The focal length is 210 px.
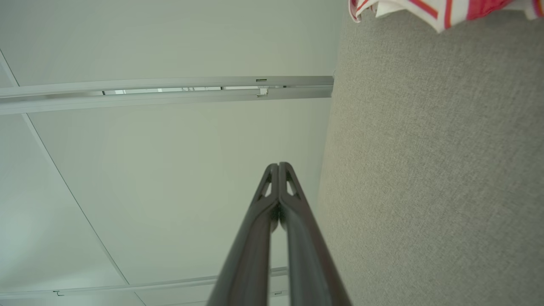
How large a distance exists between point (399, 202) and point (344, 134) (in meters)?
0.15

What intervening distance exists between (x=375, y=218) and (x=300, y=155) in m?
0.46

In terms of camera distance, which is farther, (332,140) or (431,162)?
(332,140)

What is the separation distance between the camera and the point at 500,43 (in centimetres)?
12.3

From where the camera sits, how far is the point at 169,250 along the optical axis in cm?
87.2

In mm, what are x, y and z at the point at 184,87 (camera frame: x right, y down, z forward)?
(-245, -183, 588)

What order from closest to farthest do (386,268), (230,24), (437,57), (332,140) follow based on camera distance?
(437,57), (386,268), (332,140), (230,24)

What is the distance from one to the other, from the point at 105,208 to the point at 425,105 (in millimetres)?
961

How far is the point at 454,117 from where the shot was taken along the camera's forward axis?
15.7 centimetres

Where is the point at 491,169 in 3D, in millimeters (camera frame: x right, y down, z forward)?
(148, 12, 134)

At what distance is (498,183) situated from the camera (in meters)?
0.13

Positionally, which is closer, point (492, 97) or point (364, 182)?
point (492, 97)

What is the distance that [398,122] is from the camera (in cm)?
21.7

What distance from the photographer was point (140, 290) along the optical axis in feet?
3.19

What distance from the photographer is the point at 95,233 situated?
79.0 centimetres

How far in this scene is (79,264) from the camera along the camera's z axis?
864 millimetres

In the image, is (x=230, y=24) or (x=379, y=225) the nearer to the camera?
(x=379, y=225)

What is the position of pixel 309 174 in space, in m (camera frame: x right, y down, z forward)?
(0.141, 0.080, 0.768)

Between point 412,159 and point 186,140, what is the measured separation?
60.8 cm

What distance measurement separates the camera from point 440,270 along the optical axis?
0.17m

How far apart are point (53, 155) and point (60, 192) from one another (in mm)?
152

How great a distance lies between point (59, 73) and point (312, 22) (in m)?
0.69

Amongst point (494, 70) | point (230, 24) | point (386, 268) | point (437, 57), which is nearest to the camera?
point (494, 70)
